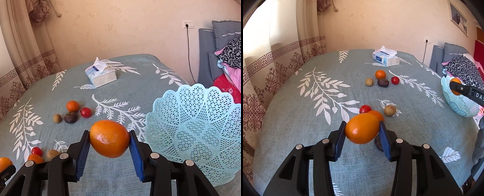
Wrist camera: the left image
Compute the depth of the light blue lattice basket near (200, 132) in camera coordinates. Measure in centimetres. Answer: 19.7 centimeters
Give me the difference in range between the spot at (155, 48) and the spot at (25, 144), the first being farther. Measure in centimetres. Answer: 94.4 centimeters
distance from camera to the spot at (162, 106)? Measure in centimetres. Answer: 23.5 centimeters
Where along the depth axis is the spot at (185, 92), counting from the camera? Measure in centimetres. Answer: 24.3 centimeters
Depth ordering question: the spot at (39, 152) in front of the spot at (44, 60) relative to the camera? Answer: Yes
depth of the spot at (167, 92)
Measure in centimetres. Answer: 24.1 centimeters
